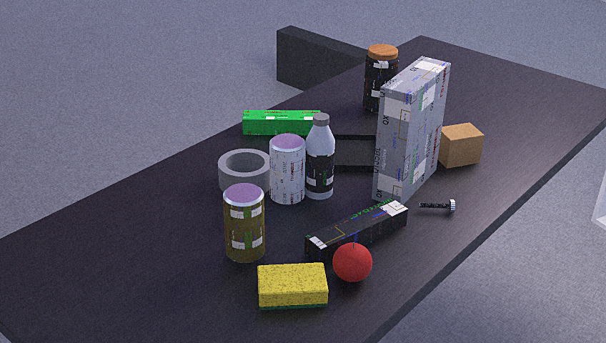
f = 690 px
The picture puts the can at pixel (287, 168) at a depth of 1.24 m.
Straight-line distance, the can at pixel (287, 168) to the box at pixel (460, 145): 0.38 m.
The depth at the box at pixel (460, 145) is 1.38 m.
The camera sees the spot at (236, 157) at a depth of 1.35 m.
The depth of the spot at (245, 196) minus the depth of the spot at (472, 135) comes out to -0.30 m.
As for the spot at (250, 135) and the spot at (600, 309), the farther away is the spot at (600, 309).
